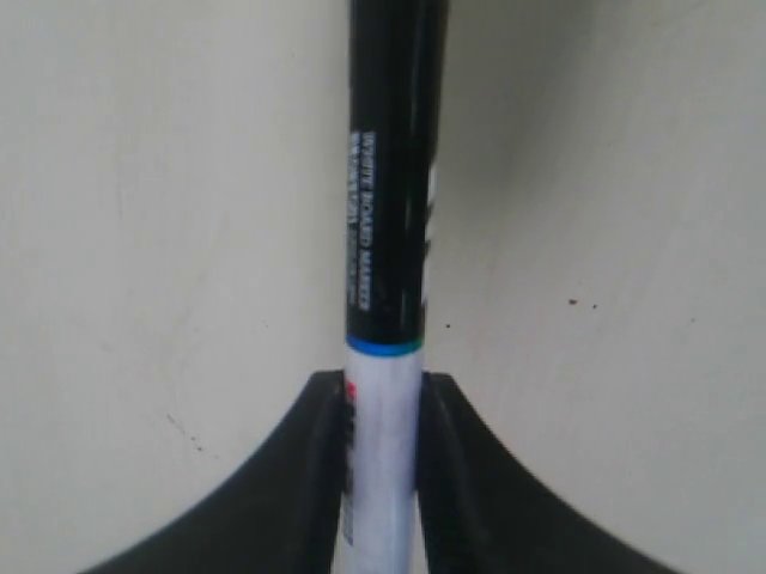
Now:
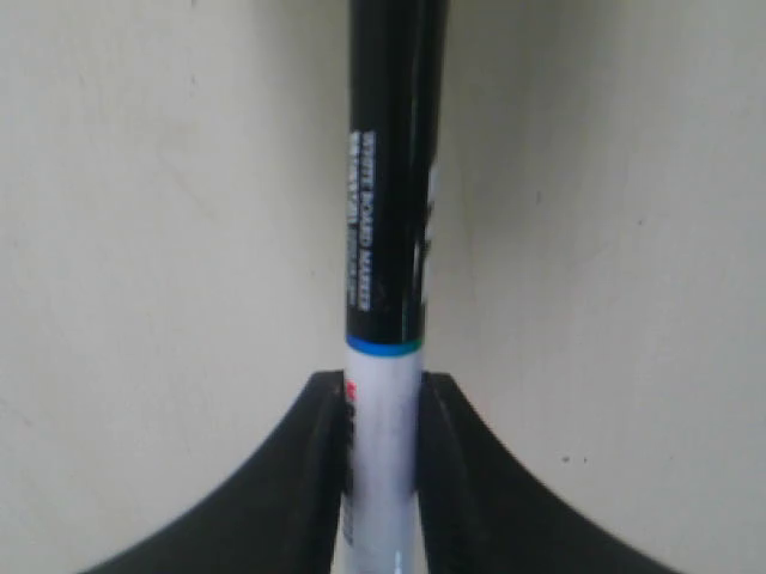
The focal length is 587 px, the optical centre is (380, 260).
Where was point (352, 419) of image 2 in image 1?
moved
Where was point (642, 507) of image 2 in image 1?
[643, 390]
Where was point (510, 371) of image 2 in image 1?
[540, 178]
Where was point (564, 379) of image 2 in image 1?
[600, 199]
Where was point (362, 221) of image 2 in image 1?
moved
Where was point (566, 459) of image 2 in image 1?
[573, 314]
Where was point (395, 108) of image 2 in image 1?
moved
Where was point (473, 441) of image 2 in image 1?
on the gripper
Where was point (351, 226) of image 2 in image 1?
moved
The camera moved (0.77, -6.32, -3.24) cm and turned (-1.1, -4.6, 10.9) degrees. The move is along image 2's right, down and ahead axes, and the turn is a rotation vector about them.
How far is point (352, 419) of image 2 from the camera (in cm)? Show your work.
Match in image 1: it moved, so can't triangulate
Depth by eye: about 10.1 cm
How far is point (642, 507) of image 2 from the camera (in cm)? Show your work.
Match in image 1: (643, 390)
Lens distortion: small
With the camera's turn undone = (643, 390) rotated by (1.1, 4.6, -10.9) degrees = (721, 325)
Shift in y = 325 - 507 = -182 px
Pixels from centre = 325 - 260 = 65 px
Depth = (focal length * move down - pixels from centre * move ahead) / shift = (587 * (-6.32) - 65 * (-3.24)) / (-182) = (-3709.84 - (-210.6)) / (-182) = -3499.24 / (-182) = 19.2 cm
